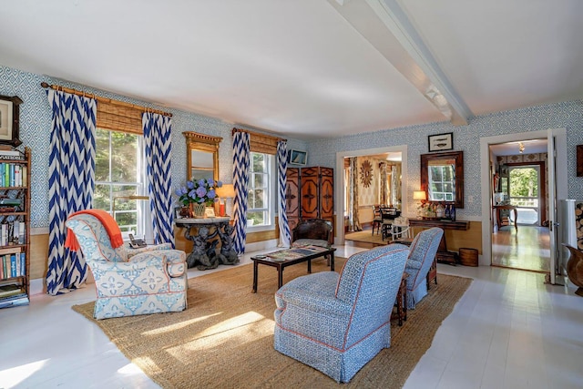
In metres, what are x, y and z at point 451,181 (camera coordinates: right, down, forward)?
(3.10, -0.25, 5.81)

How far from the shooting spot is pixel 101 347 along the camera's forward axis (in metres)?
2.45

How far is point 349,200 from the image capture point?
968 centimetres

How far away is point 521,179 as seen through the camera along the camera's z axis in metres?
11.4

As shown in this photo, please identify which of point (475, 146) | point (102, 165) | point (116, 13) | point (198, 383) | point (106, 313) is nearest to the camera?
point (198, 383)

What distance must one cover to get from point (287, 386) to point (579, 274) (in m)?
3.79

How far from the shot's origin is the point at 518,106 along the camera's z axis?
16.1 feet

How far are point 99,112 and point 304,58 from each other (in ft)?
9.98

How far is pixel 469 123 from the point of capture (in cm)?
559

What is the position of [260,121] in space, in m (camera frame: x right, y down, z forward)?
(-0.60, -1.44, 5.92)

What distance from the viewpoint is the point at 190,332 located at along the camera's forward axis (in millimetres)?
2715

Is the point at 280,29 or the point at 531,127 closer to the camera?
the point at 280,29

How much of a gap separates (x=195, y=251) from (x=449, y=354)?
3.95 meters

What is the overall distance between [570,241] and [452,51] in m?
3.42

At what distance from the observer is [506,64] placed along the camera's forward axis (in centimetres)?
333

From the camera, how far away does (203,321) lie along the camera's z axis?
2945 mm

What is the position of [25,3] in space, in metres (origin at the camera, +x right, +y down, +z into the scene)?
(-2.05, -1.47, 2.31)

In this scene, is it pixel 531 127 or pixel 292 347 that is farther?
pixel 531 127

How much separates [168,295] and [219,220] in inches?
82.1

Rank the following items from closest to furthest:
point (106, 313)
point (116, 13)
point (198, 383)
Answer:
point (198, 383) < point (116, 13) < point (106, 313)

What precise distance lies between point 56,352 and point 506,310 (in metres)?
4.28

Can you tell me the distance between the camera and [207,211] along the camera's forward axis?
17.3 feet
